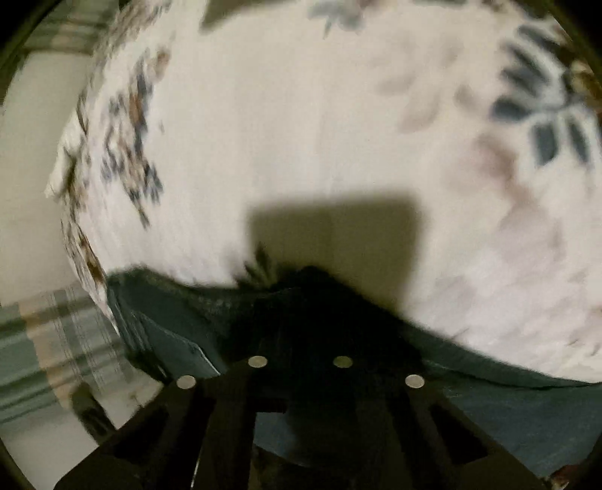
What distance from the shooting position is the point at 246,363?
85 mm

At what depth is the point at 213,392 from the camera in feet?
0.213

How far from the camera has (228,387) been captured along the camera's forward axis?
2.68 inches

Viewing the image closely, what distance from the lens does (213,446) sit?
0.042 m

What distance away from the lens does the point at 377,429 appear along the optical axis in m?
0.050

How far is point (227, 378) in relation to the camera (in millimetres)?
73

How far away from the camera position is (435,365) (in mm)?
98

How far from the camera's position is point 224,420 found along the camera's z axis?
52mm

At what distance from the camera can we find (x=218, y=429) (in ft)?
0.158
